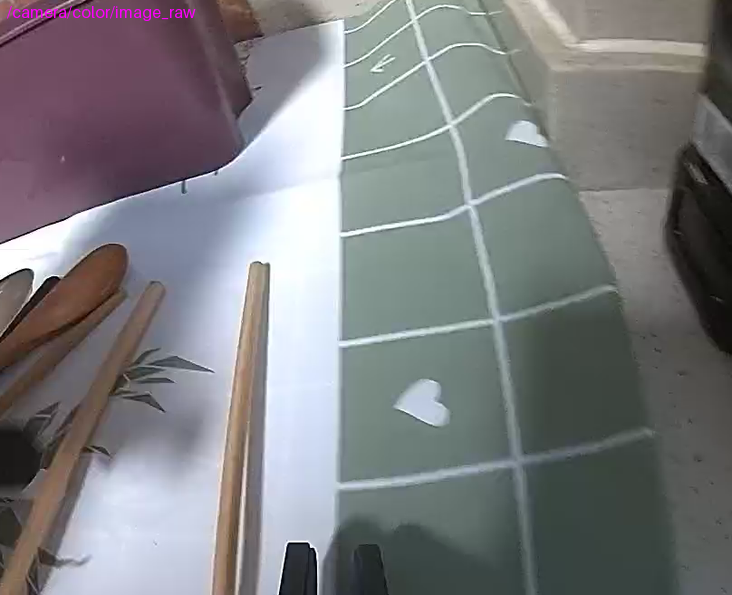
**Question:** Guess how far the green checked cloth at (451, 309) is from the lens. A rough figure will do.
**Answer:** Roughly 17 centimetres

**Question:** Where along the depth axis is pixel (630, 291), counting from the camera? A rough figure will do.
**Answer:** Roughly 17 centimetres

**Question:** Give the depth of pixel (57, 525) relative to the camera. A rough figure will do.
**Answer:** Roughly 15 centimetres

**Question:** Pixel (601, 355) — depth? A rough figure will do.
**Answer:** Roughly 14 centimetres

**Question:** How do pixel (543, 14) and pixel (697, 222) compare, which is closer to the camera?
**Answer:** Pixel (697, 222)

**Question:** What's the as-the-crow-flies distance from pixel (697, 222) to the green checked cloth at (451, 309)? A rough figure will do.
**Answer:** Roughly 8 centimetres

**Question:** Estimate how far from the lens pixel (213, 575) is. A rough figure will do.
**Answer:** Roughly 13 centimetres

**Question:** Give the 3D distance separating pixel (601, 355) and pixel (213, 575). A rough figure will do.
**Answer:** Roughly 12 centimetres

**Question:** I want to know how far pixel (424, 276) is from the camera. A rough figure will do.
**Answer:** Roughly 18 centimetres

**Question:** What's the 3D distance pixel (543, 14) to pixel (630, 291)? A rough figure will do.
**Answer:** Roughly 11 centimetres

